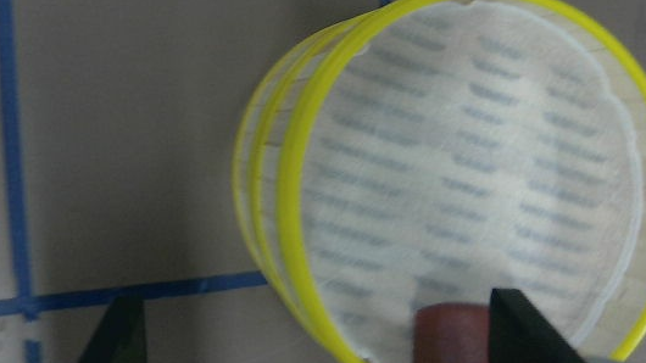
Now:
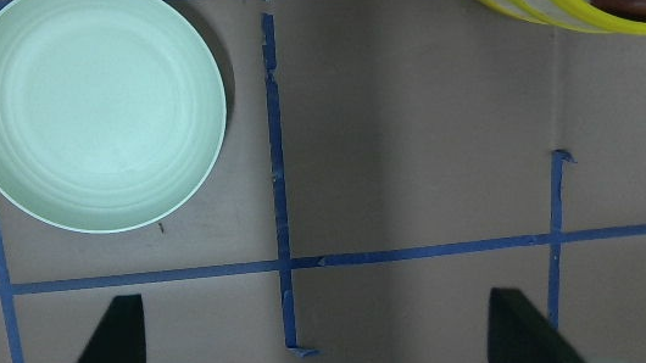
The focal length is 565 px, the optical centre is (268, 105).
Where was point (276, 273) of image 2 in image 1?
out of view
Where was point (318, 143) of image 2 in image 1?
out of view
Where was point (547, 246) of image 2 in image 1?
out of view
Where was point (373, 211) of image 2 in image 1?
out of view
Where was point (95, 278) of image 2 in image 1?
out of view
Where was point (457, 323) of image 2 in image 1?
out of view
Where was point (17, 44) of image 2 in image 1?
out of view
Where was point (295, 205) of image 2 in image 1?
out of view
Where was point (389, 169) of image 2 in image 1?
out of view
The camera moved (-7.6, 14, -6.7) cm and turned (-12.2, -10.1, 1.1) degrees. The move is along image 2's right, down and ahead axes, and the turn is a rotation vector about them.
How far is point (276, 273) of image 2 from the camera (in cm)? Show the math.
Same point in image 1: out of view, so can't triangulate
Estimated depth ≈ 49.4 cm
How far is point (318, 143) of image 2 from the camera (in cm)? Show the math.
Same point in image 1: out of view, so can't triangulate
Estimated depth ≈ 47.3 cm
